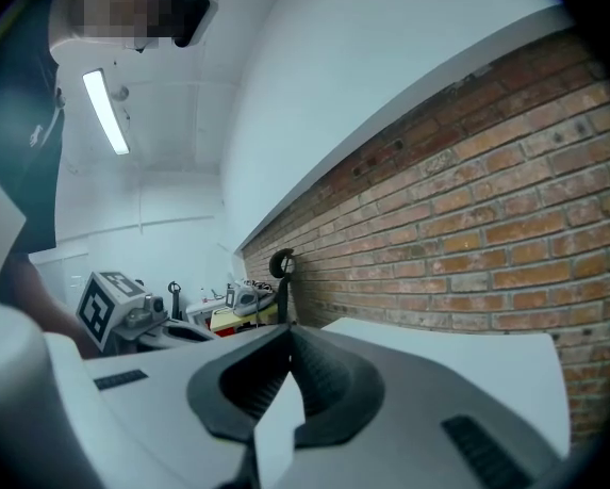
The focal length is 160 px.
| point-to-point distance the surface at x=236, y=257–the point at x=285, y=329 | 95.7 inches |
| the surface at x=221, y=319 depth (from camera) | 44.9 inches |
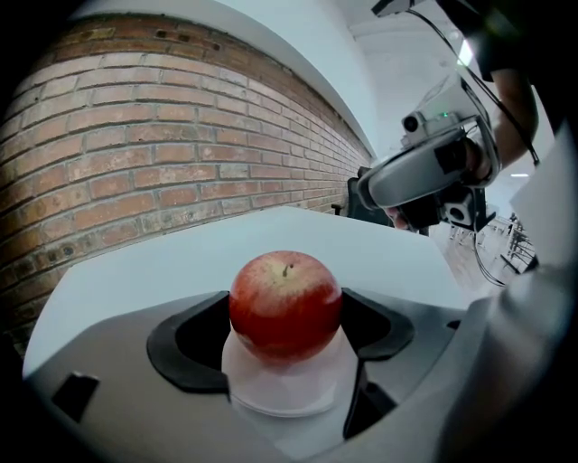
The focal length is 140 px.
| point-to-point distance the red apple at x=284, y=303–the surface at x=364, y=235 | 12.2 inches |
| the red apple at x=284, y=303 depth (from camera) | 2.9 inches |
